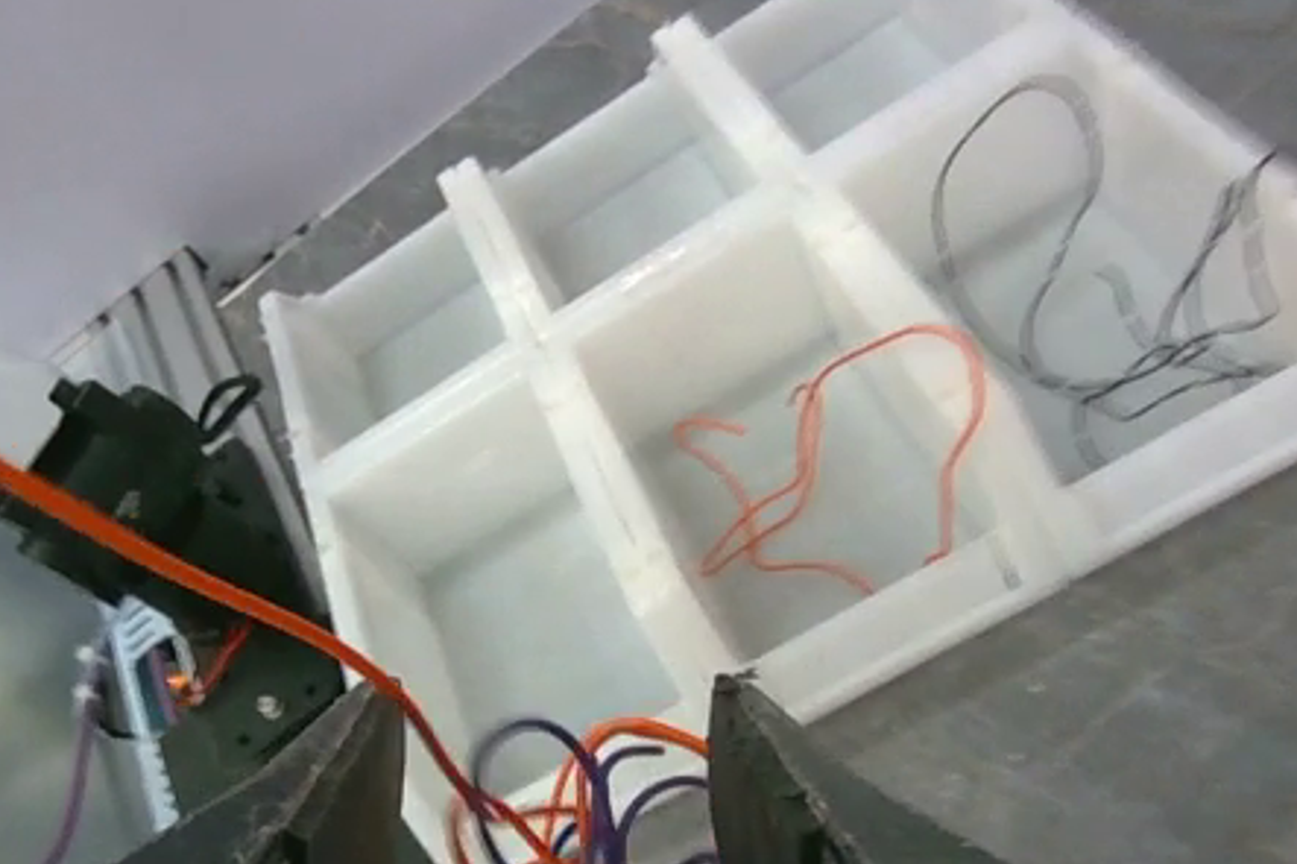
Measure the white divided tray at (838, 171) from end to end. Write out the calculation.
Physical size ≈ 36.0 cm
Edges: (328, 582), (1208, 111)
Size in the image = √((1208 − 328)² + (582 − 111)²) = 998 px
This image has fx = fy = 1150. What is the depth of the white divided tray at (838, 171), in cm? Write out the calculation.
Distance from the camera = focal length × physical size ÷ size in the image = 1150 × 36.0 ÷ 998 = 41.5 cm
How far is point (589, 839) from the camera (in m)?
0.413
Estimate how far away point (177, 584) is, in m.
0.528
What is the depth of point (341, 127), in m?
0.771
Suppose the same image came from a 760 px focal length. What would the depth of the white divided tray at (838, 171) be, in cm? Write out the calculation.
Distance from the camera = focal length × physical size ÷ size in the image = 760 × 36.0 ÷ 998 = 27.4 cm
